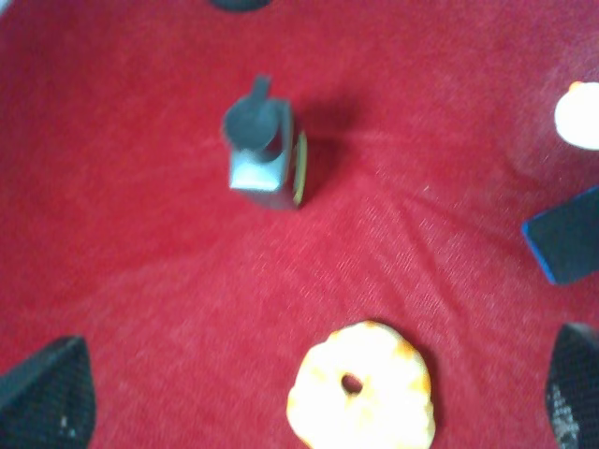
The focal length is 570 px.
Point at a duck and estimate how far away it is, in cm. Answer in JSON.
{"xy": [577, 115], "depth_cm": 41.6}
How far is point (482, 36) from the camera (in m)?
0.44
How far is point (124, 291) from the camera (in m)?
0.47
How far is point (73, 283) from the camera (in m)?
0.47
